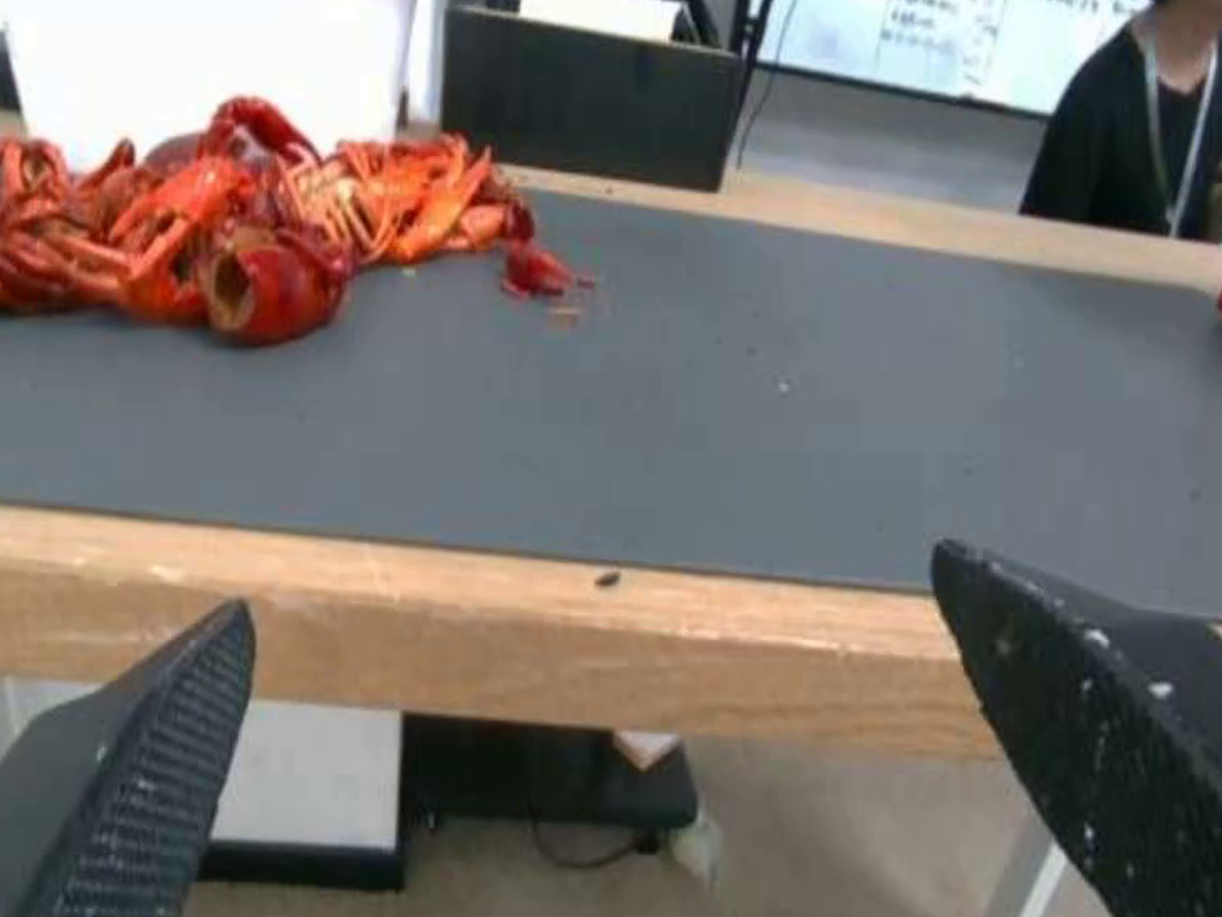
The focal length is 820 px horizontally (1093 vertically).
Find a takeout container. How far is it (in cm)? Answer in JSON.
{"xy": [143, 17], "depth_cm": 34.6}
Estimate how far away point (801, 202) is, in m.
0.676
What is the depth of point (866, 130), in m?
2.817
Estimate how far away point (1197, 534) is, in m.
0.246
